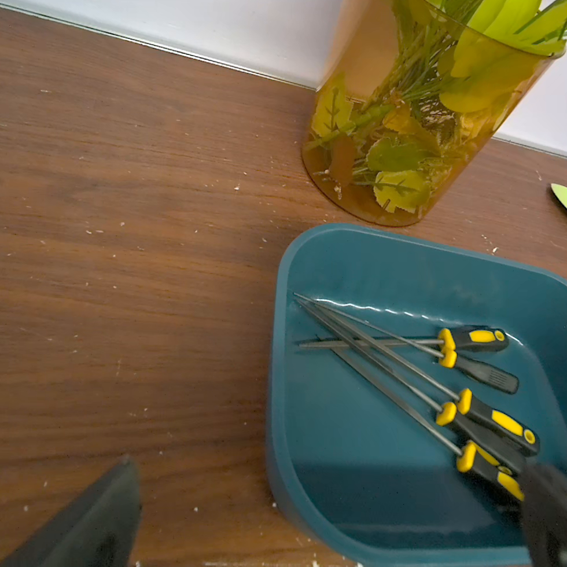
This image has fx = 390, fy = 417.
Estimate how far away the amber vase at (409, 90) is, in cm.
28.7
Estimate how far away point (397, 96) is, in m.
0.291
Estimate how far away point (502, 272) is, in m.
0.294
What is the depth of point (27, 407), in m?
0.193
